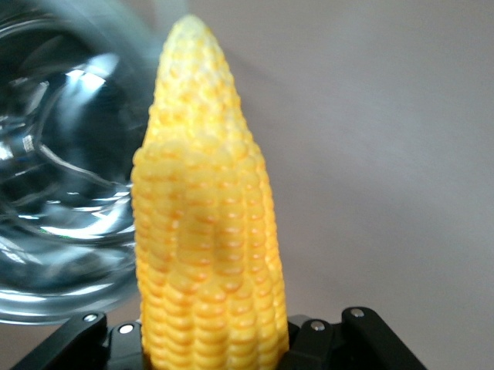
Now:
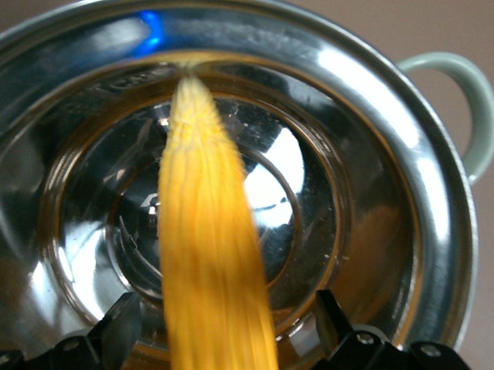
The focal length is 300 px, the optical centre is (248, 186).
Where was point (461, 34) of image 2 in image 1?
out of view
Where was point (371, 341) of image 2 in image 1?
on the gripper
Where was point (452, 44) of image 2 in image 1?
out of view
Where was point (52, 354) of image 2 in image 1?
on the gripper
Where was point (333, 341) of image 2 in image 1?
on the gripper
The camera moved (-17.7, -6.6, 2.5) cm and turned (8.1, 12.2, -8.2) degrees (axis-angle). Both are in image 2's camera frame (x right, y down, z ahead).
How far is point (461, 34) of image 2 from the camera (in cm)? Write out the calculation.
Match in image 1: out of view, so can't triangulate
Estimated depth ~ 25.6 cm
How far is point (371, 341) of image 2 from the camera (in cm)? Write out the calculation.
Match in image 1: it moves with the camera, so can't triangulate
Estimated depth ~ 10.2 cm
